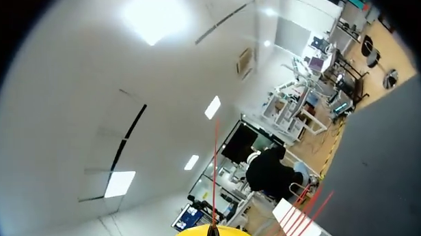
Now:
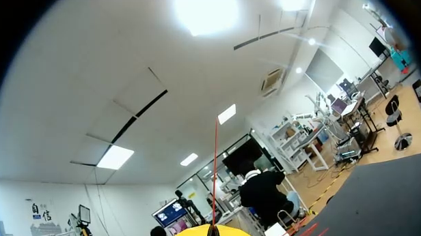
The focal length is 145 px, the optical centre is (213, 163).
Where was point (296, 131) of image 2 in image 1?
[284, 102]
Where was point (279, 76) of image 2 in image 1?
[250, 54]
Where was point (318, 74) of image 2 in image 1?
[288, 41]
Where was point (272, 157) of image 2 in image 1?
[270, 134]
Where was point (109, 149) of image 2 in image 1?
[111, 177]
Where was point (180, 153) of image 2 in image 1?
[180, 159]
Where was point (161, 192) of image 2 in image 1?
[175, 201]
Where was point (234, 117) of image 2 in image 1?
[221, 108]
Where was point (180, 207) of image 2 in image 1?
[195, 211]
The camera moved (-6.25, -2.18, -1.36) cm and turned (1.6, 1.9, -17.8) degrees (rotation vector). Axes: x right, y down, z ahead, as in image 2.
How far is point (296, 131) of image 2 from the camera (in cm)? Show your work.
In image 1: (284, 102)
Lens distortion: too large to triangulate
Estimated depth ≈ 422.1 cm
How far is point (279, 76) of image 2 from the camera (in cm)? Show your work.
In image 1: (250, 54)
Lens distortion: too large to triangulate
Estimated depth ≈ 346.2 cm
